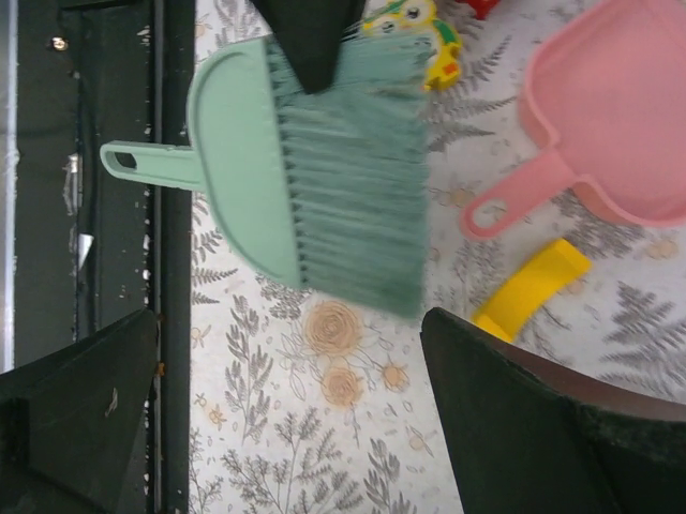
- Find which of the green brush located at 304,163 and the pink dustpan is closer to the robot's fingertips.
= green brush
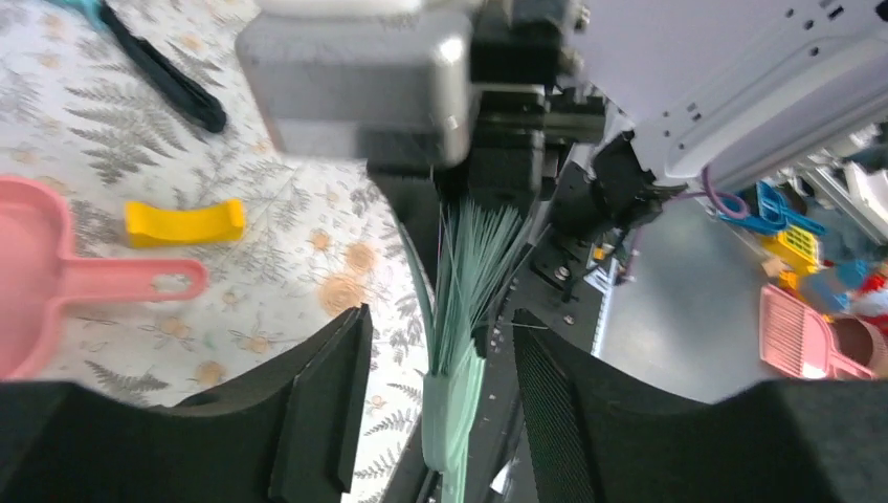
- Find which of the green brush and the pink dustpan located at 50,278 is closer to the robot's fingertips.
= green brush
